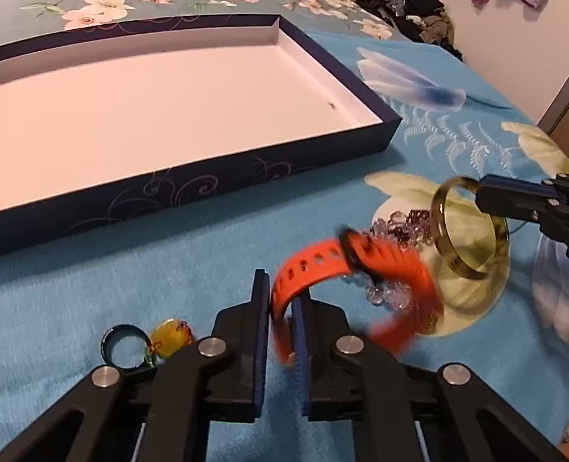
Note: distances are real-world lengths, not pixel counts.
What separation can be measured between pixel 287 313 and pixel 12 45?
0.293 m

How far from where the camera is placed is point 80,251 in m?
0.151

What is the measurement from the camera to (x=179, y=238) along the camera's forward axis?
17.2 cm

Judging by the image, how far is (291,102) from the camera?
0.878 feet

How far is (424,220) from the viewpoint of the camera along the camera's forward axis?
8.32 inches

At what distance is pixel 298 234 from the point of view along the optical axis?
0.632 feet

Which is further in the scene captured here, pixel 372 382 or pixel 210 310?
pixel 210 310

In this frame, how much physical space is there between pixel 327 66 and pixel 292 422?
27.7cm

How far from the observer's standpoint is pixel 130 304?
0.475ft

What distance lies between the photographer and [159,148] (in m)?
0.202

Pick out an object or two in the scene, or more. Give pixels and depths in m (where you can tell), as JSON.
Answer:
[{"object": "clear bead bracelet", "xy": [398, 221]}, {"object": "dark ring", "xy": [125, 342]}, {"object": "dark blue open box", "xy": [167, 199], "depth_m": 0.172}, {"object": "yellow pendant", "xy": [173, 337], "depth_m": 0.133}, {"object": "orange watch strap", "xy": [330, 272], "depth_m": 0.106}]

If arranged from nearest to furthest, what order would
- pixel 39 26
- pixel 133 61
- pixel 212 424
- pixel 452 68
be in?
pixel 212 424, pixel 133 61, pixel 39 26, pixel 452 68

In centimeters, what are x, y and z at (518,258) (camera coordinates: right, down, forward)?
(18.2, 2.7, 22.6)

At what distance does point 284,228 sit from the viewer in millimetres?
193

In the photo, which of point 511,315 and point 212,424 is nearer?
point 212,424

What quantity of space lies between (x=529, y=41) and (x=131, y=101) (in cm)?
165.4

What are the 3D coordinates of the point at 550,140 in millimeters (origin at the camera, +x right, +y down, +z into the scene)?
(394, -118, 388)

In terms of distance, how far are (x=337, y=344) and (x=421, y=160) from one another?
0.227 meters
